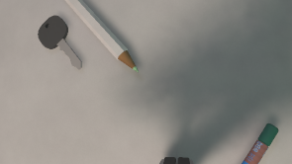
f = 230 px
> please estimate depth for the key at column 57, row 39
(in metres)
0.171 metres, roughly.
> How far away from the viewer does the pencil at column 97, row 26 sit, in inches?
I'd estimate 6.3 inches.
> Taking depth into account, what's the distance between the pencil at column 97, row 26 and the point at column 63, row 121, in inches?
It comes to 2.9 inches.
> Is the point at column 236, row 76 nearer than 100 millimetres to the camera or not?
No
